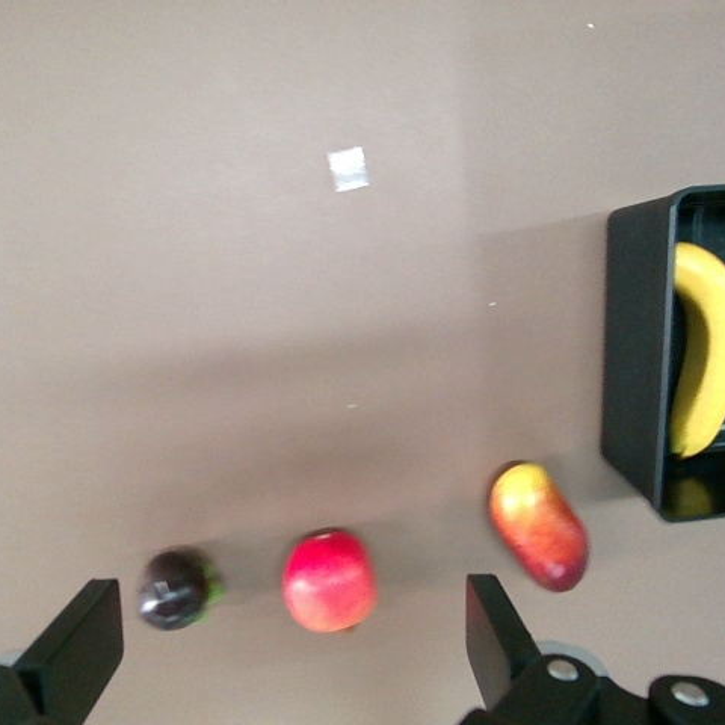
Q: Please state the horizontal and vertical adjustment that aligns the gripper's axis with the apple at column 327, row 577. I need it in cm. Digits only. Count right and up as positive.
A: (0.4, -12.8)
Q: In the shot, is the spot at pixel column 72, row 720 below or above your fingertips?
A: below
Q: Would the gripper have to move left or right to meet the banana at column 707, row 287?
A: right
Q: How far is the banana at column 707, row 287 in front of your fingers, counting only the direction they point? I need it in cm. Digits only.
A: 30.2
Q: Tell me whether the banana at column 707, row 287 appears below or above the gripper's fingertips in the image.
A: above
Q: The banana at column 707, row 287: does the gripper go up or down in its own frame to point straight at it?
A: up
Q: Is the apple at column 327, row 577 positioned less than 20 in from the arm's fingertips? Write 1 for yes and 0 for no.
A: 1
